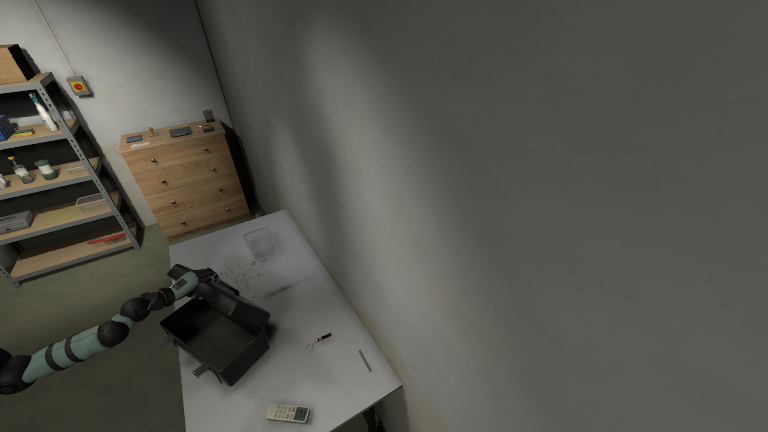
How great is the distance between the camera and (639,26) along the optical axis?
277 millimetres

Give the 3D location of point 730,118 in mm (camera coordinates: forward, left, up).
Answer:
(248, -266, 75)

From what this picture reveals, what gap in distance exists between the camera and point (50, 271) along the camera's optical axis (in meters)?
2.839

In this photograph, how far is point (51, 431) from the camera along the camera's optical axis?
1785mm

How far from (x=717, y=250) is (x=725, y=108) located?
0.120 metres

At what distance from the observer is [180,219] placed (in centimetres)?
305.1

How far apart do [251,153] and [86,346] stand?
2154 millimetres

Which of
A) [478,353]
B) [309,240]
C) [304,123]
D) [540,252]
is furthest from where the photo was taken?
[309,240]

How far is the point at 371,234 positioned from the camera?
38.49 inches

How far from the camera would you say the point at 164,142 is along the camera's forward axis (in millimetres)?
2696

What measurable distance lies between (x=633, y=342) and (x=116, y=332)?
3.984 ft

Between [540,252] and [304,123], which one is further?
[304,123]

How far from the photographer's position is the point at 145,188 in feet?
9.106

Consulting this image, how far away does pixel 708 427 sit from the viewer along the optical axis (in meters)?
0.333

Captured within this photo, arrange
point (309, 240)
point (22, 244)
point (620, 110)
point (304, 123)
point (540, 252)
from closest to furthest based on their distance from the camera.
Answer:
point (620, 110), point (540, 252), point (304, 123), point (309, 240), point (22, 244)

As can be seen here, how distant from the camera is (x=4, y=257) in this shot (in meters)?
2.871

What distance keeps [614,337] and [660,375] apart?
0.052 metres

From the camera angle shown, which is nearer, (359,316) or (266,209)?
(359,316)

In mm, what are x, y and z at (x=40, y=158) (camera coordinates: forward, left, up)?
(2683, 2850, 477)

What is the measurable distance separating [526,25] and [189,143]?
3.069 meters

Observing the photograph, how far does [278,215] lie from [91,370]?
1.545 metres

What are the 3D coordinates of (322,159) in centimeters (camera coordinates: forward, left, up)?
(115.3, 21.9, 20.2)
